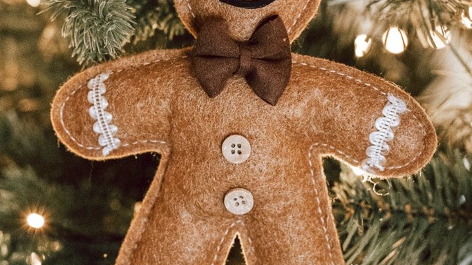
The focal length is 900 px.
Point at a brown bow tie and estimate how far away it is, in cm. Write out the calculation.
Location: (243, 58)
Edges: (191, 54), (290, 63)
Size in the image = sqrt((290 - 191)^2 + (63 - 54)^2) = 99 px
Physical size: about 2.6 cm
Distance from the camera = focal length * physical size / size in the image = 900 * 2.6 / 99 = 23.6 cm
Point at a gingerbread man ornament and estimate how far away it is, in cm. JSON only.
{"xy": [239, 136], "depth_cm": 24.2}
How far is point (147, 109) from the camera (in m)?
0.25
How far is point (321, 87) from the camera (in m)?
0.24
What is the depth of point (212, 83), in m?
0.24
